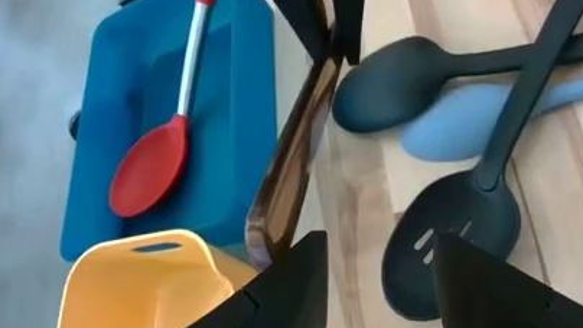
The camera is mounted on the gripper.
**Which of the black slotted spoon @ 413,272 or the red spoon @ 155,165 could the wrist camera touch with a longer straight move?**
The red spoon.

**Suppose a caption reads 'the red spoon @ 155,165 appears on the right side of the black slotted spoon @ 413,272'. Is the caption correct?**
No.

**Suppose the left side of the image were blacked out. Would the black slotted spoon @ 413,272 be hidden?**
No.

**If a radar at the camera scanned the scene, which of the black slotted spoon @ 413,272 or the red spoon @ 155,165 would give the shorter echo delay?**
The black slotted spoon.

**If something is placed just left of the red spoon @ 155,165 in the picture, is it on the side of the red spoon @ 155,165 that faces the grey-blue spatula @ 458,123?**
No.

